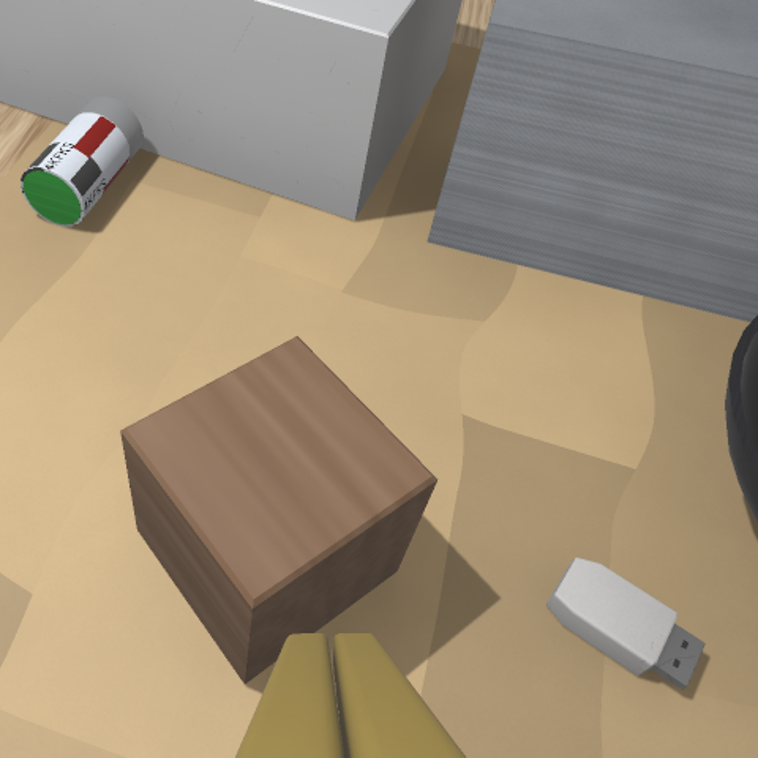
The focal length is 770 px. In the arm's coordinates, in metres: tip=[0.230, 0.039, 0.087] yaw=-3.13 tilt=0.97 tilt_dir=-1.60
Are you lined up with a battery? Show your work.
Battery: pixel (82, 161)
Where the gripper would land if lowered vertically: (295, 750)
Gap right in the image ≈ -0.074 m
Gap up in the image ≈ 0.192 m
Image right, in the arm's axes = (cos(yaw), sin(yaw)) = (cos(-3.13), sin(-3.13)) = (-1.000, -0.012)
Image up, in the arm's axes = (-sin(yaw), cos(yaw)) = (0.012, -1.000)
Move = gap right * image right + gap up * image up = -0.074 * (-1.000, -0.012) + 0.192 * (0.012, -1.000) = (0.076, -0.191) m
Target = tip + move = (0.230, 0.039) + (0.076, -0.191) = (0.306, -0.152) m
Length of the move = sqrt(0.076^2 + (-0.191)^2) = 0.206 m
Lined up (within 0.02 m)? 0.206 >= 0.02, so no
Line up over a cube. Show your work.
Cube: pixel (273, 501)
Where the gripper would land if lowered vertically: (295, 750)
Gap right in the image ≈ -0.008 m
Gap up in the image ≈ 0.038 m
Image right, in the arm's axes = (cos(yaw), sin(yaw)) = (cos(-3.13), sin(-3.13)) = (-1.000, -0.012)
Image up, in the arm's axes = (-sin(yaw), cos(yaw)) = (0.012, -1.000)
Move = gap right * image right + gap up * image up = -0.008 * (-1.000, -0.012) + 0.038 * (0.012, -1.000) = (0.008, -0.038) m
Target = tip + move = (0.230, 0.039) + (0.008, -0.038) = (0.238, 0.001) m
Length of the move = sqrt(0.008^2 + (-0.038)^2) = 0.039 m
Lined up already (within 0.02 m)? 0.039 >= 0.02, so no
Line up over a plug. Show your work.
Plug: pixel (624, 622)
Where the gripper would land if lowered vertically: (295, 750)
Gap right in the image ≈ 0.085 m
Gap up in the image ≈ 0.028 m
Image right, in the arm's axes = (cos(yaw), sin(yaw)) = (cos(-3.13), sin(-3.13)) = (-1.000, -0.012)
Image up, in the arm's axes = (-sin(yaw), cos(yaw)) = (0.012, -1.000)
Move = gap right * image right + gap up * image up = 0.085 * (-1.000, -0.012) + 0.028 * (0.012, -1.000) = (-0.085, -0.029) m
Target = tip + move = (0.230, 0.039) + (-0.085, -0.029) = (0.145, 0.010) m
Length of the move = sqrt((-0.085)^2 + (-0.029)^2) = 0.090 m
Lined up already (within 0.02 m)? 0.090 >= 0.02, so no
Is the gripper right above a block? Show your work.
Block: pixel (684, 142)
Where the gripper would land if lowered vertically: (295, 750)
Gap right in the image ≈ 0.121 m
Gap up in the image ≈ 0.161 m
Image right, in the arm's axes = (cos(yaw), sin(yaw)) = (cos(-3.13), sin(-3.13)) = (-1.000, -0.012)
Image up, in the arm's axes = (-sin(yaw), cos(yaw)) = (0.012, -1.000)
Move = gap right * image right + gap up * image up = 0.121 * (-1.000, -0.012) + 0.161 * (0.012, -1.000) = (-0.119, -0.162) m
Target = tip + move = (0.230, 0.039) + (-0.119, -0.162) = (0.111, -0.123) m
Length of the move = sqrt((-0.119)^2 + (-0.162)^2) = 0.201 m
Lined up (within 0.02 m)? 0.201 >= 0.02, so no
